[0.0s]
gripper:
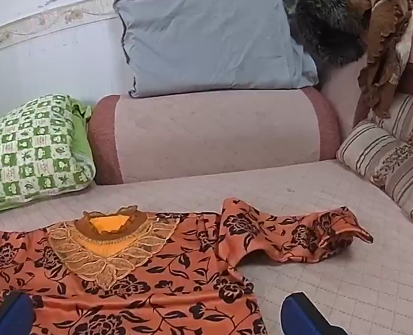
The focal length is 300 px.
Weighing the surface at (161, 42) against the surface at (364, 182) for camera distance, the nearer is the surface at (364, 182).
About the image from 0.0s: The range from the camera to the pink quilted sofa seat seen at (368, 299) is 393 millimetres.
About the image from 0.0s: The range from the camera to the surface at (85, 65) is 1011 millimetres.
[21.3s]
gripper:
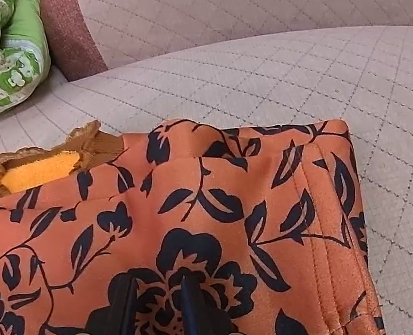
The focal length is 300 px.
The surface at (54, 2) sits 387 millimetres from the camera.
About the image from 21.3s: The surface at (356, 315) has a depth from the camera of 98 millimetres.
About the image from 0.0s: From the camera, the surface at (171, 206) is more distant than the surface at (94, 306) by 318 millimetres.
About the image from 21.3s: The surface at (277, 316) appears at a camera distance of 118 millimetres.
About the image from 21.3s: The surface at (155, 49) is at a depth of 427 millimetres.
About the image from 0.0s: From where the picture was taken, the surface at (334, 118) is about 965 millimetres away.
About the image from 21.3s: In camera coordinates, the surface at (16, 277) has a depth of 155 millimetres.
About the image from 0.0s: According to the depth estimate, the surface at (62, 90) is 1030 millimetres from the camera.
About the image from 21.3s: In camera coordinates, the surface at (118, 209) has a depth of 175 millimetres.
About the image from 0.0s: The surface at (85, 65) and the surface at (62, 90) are 135 millimetres apart.
